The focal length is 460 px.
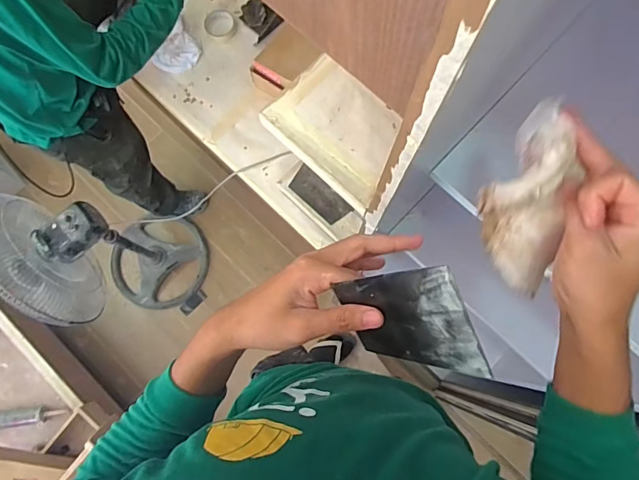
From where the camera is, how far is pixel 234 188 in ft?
6.46

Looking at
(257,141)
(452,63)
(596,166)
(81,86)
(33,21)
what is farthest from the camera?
(257,141)

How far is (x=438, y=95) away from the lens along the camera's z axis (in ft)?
0.96

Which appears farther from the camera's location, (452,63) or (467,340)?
(467,340)

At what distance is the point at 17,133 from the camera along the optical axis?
41.42 inches

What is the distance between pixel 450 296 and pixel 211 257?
5.490 ft

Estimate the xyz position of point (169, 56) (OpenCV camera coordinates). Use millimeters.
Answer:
(-396, -482, 1199)

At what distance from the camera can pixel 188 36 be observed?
121.1 centimetres

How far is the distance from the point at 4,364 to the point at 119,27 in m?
1.11

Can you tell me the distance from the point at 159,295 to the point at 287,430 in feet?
5.42

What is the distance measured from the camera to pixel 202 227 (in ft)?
6.31

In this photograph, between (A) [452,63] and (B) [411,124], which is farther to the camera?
(B) [411,124]

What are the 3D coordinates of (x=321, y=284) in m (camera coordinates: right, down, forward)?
(0.001, 0.036, 0.372)

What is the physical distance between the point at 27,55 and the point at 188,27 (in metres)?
0.48

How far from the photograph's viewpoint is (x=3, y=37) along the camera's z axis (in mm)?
794

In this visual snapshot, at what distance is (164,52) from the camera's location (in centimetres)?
119.4

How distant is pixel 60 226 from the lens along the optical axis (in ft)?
3.68

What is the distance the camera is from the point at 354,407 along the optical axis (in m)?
0.37

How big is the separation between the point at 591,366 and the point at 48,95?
1101mm

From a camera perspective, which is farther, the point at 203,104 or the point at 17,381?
the point at 17,381

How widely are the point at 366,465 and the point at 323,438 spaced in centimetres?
3.3

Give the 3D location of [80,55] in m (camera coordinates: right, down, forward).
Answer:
(-0.440, -0.338, 0.830)

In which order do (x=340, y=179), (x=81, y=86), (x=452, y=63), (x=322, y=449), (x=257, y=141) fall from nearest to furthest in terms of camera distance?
(x=452, y=63) < (x=322, y=449) < (x=340, y=179) < (x=81, y=86) < (x=257, y=141)
